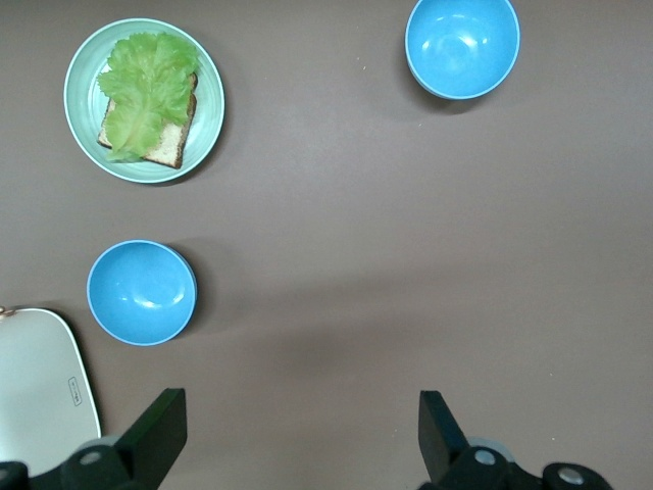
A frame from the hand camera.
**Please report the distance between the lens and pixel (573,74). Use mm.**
506 millimetres

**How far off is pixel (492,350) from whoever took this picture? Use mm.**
551 millimetres

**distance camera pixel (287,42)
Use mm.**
500 millimetres

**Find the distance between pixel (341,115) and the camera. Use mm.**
512 millimetres

